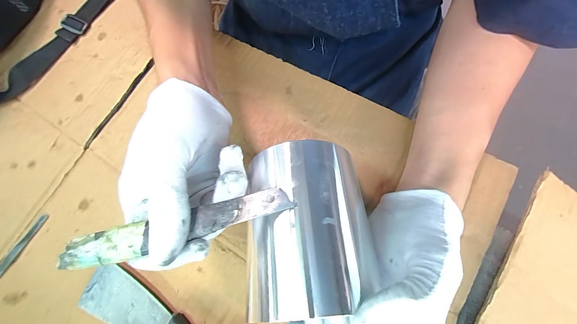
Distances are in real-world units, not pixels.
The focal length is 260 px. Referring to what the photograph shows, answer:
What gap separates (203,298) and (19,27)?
48.4cm

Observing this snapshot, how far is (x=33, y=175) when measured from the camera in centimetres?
30.6

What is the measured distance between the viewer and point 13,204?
0.979 feet

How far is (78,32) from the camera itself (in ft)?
1.15

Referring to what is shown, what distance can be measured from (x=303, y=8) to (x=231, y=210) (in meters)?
0.16

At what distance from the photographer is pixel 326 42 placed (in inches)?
12.65

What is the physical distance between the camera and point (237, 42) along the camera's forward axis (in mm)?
321

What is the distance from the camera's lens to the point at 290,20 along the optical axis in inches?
11.15

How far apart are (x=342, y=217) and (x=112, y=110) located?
29.9 cm

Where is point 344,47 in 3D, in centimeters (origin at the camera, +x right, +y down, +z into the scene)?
(7.2, -14.7, 33.5)

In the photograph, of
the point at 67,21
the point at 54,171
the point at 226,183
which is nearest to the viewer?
the point at 226,183

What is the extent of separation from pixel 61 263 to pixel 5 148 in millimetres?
294

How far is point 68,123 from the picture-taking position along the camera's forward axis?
317 mm

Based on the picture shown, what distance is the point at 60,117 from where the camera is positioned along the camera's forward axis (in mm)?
319

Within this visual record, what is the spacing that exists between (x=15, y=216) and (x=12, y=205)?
0.048 feet

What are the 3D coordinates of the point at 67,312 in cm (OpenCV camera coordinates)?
(-21.8, 14.9, 25.7)

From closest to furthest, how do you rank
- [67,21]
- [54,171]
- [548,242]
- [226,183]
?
[226,183], [548,242], [54,171], [67,21]

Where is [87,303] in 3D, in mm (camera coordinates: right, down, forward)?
(-191, 134, 247)

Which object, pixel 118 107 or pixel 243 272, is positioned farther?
pixel 118 107

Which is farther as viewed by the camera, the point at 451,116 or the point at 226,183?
the point at 451,116

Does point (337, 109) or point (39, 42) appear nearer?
point (337, 109)

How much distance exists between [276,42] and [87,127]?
0.865 feet

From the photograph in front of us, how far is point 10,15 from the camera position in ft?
1.24
